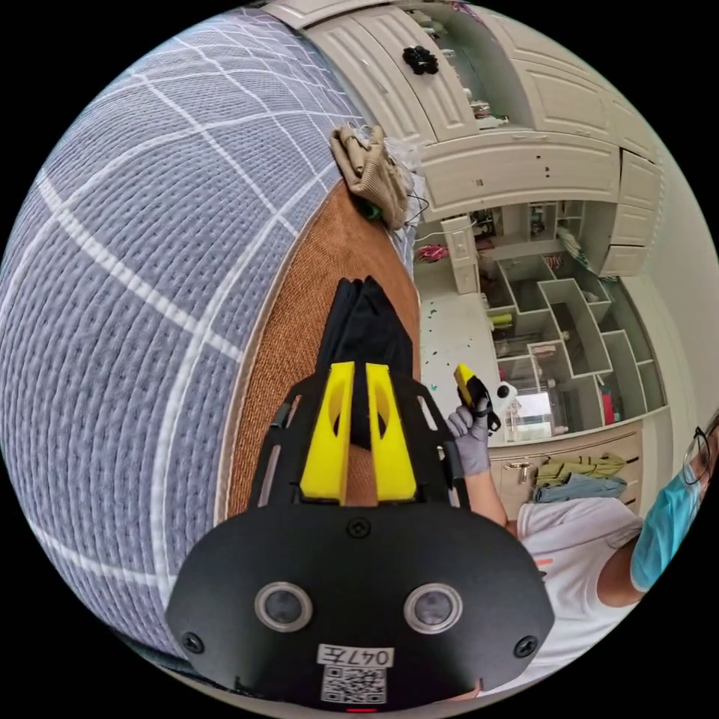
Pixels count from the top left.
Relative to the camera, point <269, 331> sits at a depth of 31.8 cm.
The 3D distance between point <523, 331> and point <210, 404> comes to 387.4 cm.
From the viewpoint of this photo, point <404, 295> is 108.3 cm away.
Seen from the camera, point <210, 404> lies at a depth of 21.1 cm.
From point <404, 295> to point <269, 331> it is 90.7 cm.
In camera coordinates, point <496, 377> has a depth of 226.9 cm.
